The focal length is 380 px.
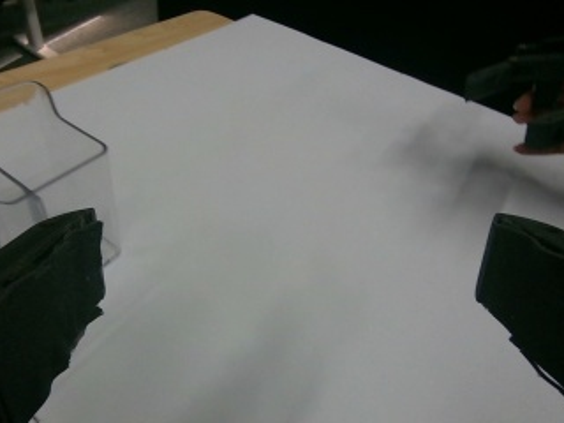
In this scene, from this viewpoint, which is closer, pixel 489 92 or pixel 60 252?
pixel 60 252

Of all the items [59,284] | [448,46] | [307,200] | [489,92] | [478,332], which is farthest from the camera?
[448,46]

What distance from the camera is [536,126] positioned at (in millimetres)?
283

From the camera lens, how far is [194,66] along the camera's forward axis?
0.453 meters

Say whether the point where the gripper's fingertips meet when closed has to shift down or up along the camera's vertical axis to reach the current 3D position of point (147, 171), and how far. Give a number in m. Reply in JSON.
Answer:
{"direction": "up", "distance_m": 0.041}

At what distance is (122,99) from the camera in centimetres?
37.6

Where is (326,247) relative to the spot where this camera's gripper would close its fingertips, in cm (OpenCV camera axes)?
(3.2, 2.0, 18.1)

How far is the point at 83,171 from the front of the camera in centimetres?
18.4

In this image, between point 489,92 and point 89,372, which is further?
point 489,92

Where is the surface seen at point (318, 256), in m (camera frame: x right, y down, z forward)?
(0.026, 0.033, 0.287)

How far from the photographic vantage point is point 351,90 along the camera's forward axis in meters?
0.485

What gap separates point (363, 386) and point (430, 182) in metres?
0.226

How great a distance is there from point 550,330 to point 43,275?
93 mm

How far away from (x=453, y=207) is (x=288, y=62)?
28.3 centimetres

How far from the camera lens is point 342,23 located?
1.064 m

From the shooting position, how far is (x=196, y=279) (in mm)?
251

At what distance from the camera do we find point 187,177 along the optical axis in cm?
31.7

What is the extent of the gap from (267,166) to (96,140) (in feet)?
0.562

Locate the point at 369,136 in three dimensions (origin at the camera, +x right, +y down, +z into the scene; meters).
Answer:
(0.093, -0.081, 0.419)

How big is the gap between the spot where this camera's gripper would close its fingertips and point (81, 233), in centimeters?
5.7

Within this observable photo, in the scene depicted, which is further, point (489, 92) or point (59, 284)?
point (489, 92)

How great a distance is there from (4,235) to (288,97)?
1.122ft

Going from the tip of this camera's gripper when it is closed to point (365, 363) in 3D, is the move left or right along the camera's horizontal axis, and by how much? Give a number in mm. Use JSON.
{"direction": "right", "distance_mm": 49}

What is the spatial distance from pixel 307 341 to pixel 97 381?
12.1 centimetres

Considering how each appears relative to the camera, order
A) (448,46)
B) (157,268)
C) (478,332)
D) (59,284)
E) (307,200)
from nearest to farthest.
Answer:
1. (59,284)
2. (157,268)
3. (478,332)
4. (307,200)
5. (448,46)

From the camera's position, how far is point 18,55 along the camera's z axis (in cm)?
152.6

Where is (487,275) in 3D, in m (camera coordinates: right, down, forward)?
(0.046, 0.014, 0.088)
